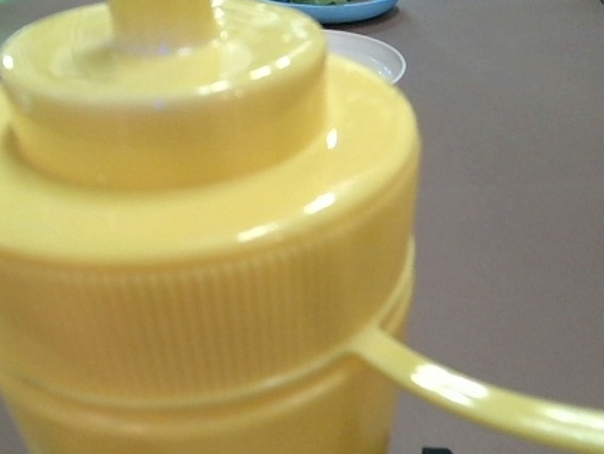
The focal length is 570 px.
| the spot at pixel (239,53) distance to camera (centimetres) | 9 |
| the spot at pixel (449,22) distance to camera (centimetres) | 66 |
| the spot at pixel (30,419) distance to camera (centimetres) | 9 |
